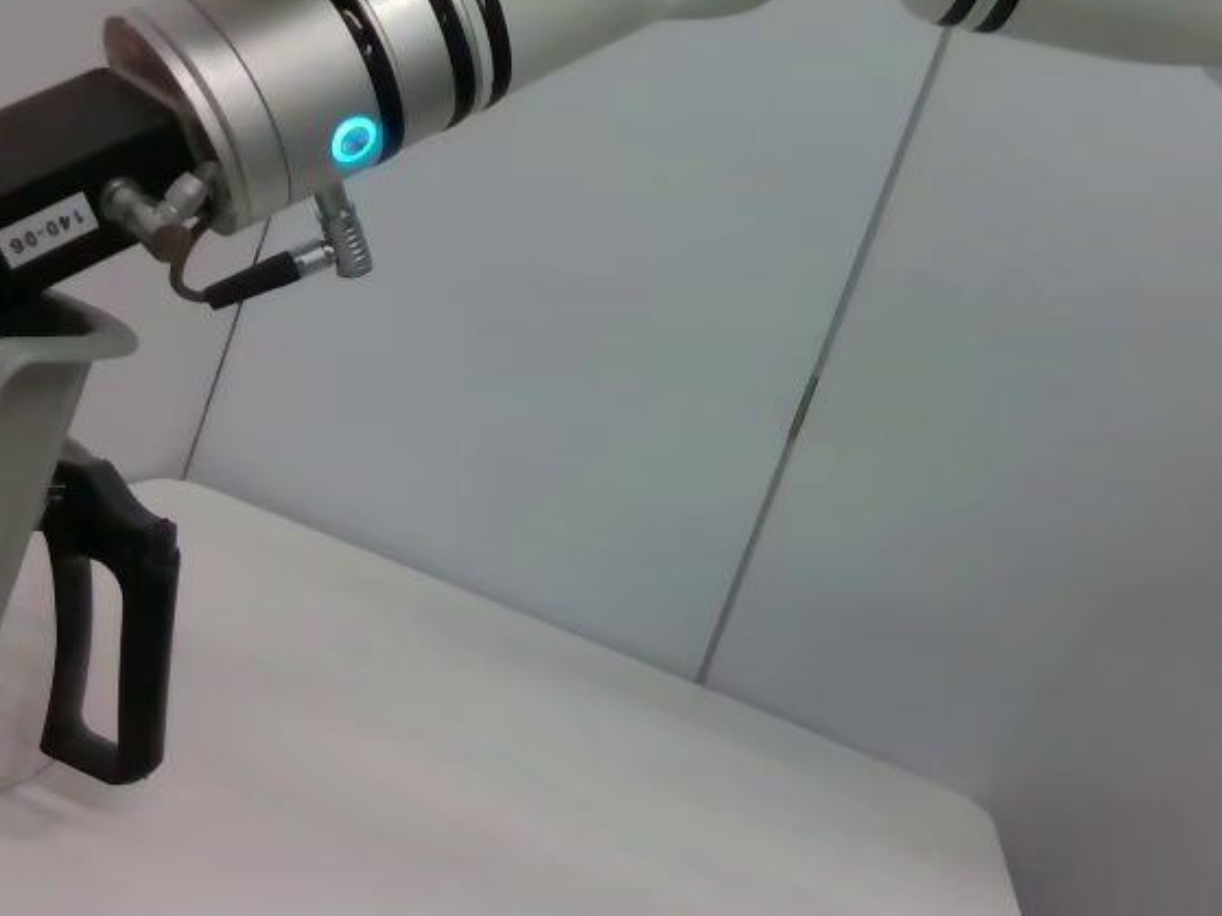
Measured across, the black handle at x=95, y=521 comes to 3.9 centimetres.
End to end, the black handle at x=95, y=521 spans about 11.0 centimetres.
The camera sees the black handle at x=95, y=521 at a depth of 44.8 centimetres.
